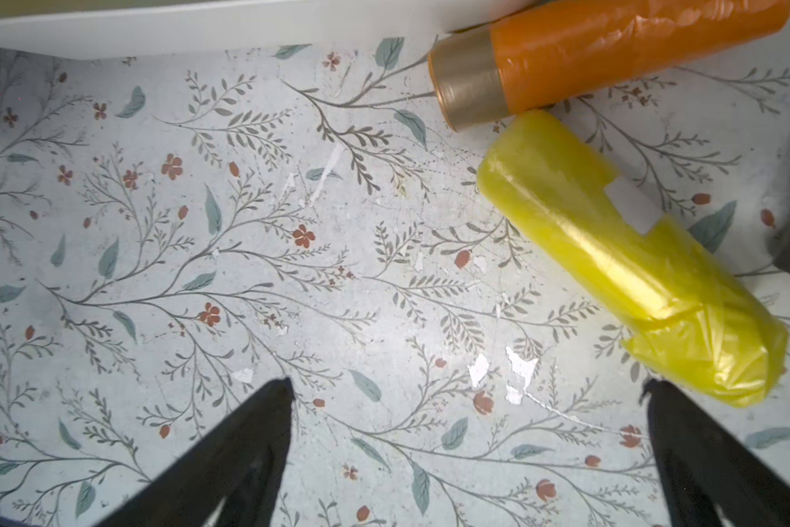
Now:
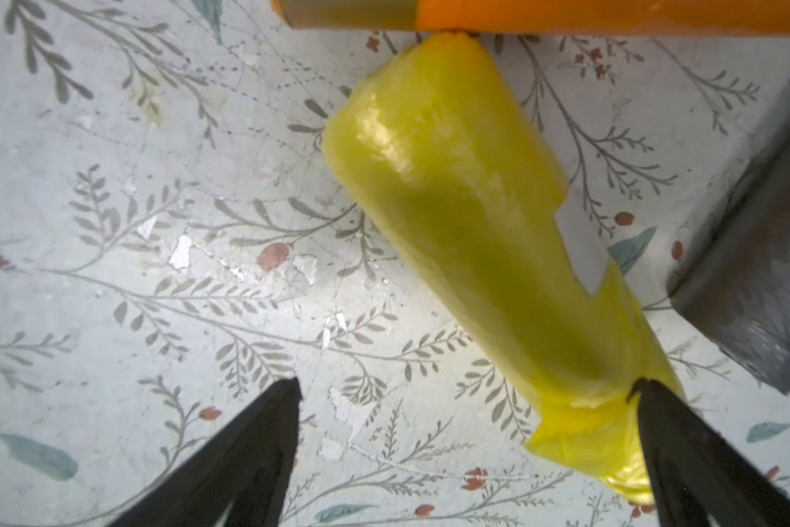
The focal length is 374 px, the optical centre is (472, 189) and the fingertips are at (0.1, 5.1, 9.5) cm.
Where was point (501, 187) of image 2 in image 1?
[564, 178]
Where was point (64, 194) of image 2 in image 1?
[371, 237]
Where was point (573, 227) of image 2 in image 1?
[622, 195]
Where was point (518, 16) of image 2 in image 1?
[558, 91]
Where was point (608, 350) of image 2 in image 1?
[666, 272]
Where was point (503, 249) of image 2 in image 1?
[576, 214]
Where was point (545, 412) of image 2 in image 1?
[634, 327]
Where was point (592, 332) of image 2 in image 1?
[649, 261]
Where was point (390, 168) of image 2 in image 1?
[505, 181]
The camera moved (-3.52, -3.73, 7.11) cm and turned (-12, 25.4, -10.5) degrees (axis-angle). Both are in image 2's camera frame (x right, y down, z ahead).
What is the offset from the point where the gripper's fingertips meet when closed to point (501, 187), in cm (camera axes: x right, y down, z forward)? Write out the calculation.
Match in image 1: (564, 178)
Lens distortion: small
Without the rotation = (564, 178) rotated by (12, -25.4, 10.5) degrees = (404, 99)
Parallax in x = 404 - 501 = -97 px
Pixels from centre = 404 - 472 = -68 px
Depth = (focal length * move right - pixels from centre * move ahead) / parallax = (374 * (-3.52) - (-68) * 7.11) / (-97) = (-1316.48 - (-483.48)) / (-97) = -833 / (-97) = 8.6 cm
Right of the camera = (x - centre x) * depth / focal length = (501 - 472) * 8.6 / 374 = 0.7 cm
Down from the camera = (y - centre y) * depth / focal length = (187 - 189) * 8.6 / 374 = 0.0 cm
Offset = (right, down, depth) - fingertips = (0.7, 0.0, 8.6) - (0.1, 5.1, 9.5) = (0.6, -5.1, -0.9) cm
Between the fingers? no
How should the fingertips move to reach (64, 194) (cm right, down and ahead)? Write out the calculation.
Match in image 1: (371, 237)
Lens distortion: small
Without the rotation = (371, 237) rotated by (12, -25.4, 10.5) degrees = (151, 117)
Parallax in x = 151 - 64 = 87 px
Pixels from centre = 151 - 472 = -321 px
Depth = (focal length * move right - pixels from centre * move ahead) / parallax = (374 * (-3.52) - (-321) * 7.11) / 87 = (-1316.48 - (-2282.31)) / 87 = 965.83 / 87 = 11.1 cm
Right of the camera = (x - centre x) * depth / focal length = (64 - 472) * 11.1 / 374 = -12.1 cm
Down from the camera = (y - centre y) * depth / focal length = (194 - 189) * 11.1 / 374 = 0.1 cm
Offset = (right, down, depth) - fingertips = (-12.1, 0.1, 11.1) - (0.1, 5.1, 9.5) = (-12.2, -5.0, 1.6) cm
Between the fingers? no
